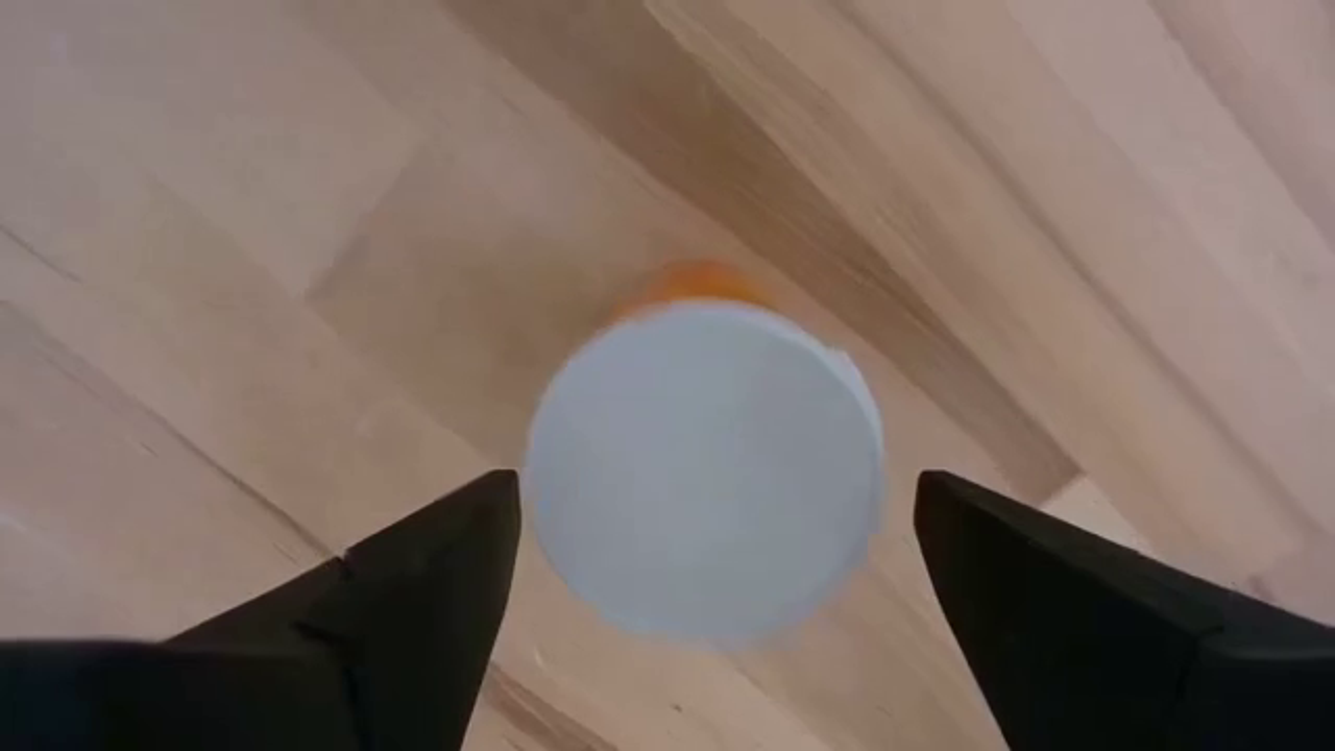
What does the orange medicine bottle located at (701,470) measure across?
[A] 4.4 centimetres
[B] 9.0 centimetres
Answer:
A
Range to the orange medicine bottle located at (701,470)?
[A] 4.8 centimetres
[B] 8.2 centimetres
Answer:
B
